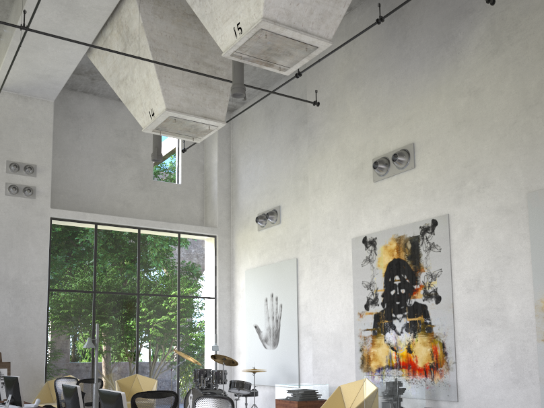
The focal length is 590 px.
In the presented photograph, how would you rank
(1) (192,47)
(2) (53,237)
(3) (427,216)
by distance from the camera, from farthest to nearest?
(2) (53,237), (1) (192,47), (3) (427,216)

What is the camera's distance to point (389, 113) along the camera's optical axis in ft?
37.4

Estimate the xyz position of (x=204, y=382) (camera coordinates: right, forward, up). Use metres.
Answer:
(-1.52, 12.91, -4.02)

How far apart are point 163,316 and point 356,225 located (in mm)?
23086

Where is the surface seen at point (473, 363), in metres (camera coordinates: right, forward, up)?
(3.10, 9.00, -2.44)

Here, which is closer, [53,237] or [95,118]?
[95,118]

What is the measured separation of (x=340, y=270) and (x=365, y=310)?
3.68 feet

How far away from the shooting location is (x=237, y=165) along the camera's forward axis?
17.0m

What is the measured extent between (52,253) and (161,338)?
7.87 metres

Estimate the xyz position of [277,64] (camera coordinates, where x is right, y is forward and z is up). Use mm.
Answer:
(77, 9264, 2066)

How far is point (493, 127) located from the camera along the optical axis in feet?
30.9

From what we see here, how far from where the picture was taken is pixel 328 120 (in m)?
12.9

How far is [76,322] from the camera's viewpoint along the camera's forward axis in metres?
27.8

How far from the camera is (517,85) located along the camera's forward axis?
30.2ft

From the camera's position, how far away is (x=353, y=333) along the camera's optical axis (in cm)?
1134

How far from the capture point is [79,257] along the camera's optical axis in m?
32.4

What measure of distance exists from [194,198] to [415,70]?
8170mm

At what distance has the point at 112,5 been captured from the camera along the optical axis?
36.2 ft

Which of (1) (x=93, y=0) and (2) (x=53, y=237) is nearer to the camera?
(1) (x=93, y=0)

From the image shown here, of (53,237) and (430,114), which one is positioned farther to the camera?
(53,237)

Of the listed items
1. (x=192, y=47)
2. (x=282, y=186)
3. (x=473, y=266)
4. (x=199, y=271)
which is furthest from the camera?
(x=199, y=271)

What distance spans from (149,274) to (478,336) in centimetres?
2712

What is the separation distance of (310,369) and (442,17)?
24.5ft
